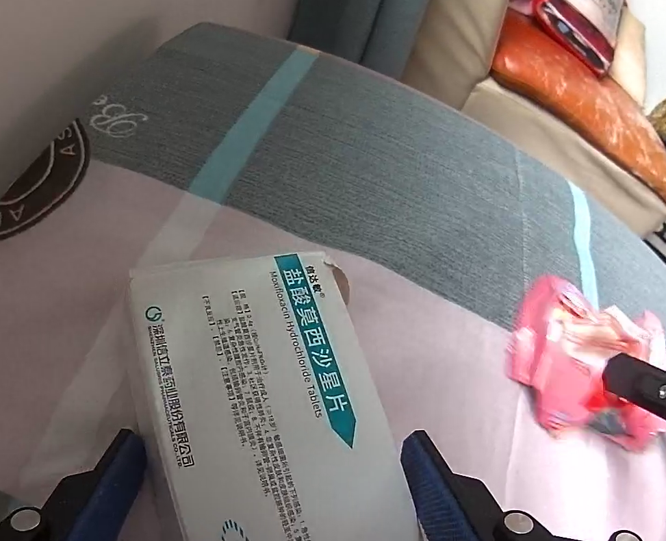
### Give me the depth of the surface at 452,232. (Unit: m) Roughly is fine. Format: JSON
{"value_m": 0.20}

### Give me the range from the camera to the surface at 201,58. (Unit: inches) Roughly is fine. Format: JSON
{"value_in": 9}

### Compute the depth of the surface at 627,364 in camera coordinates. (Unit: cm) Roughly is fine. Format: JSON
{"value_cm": 14}

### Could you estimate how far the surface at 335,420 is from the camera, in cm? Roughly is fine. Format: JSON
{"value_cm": 10}

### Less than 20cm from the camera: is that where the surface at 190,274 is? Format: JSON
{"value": true}

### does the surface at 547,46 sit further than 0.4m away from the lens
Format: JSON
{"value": true}

